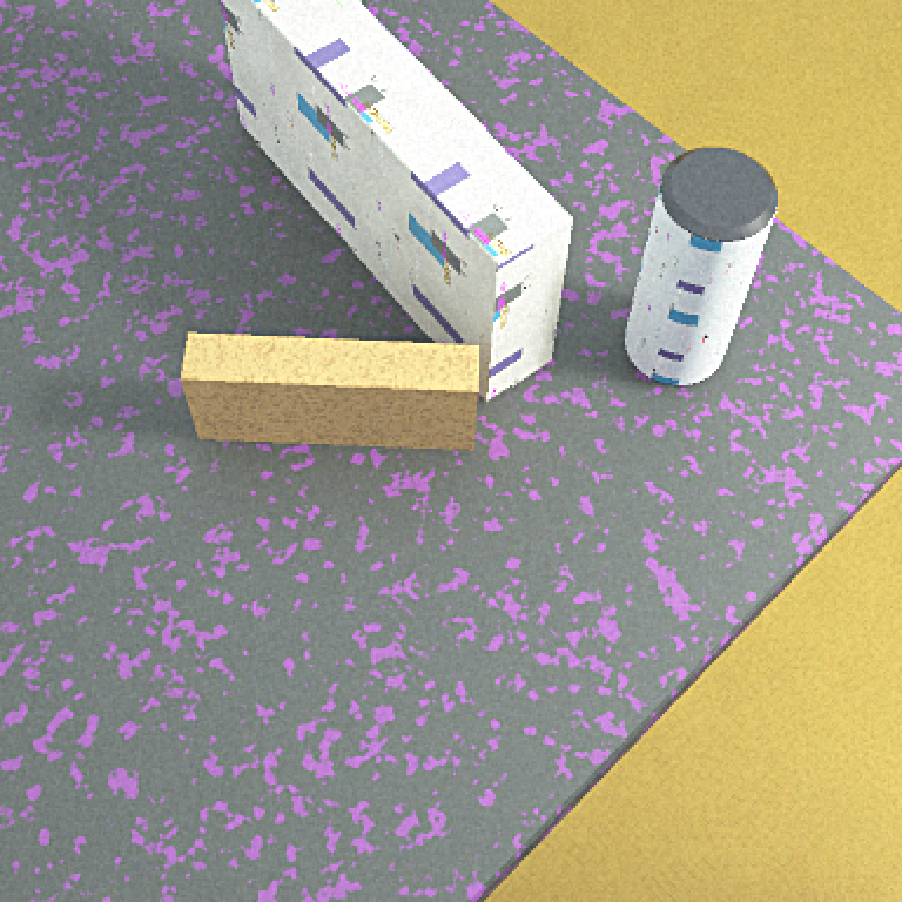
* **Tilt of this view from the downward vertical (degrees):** 28
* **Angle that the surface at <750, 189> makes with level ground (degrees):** 0
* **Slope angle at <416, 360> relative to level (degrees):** 0
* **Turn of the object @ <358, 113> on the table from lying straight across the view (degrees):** 53
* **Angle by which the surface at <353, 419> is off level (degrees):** 90
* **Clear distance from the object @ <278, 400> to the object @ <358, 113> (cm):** 0.6
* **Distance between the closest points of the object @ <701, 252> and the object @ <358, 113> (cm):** 4.0
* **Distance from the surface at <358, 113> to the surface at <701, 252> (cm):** 17.1
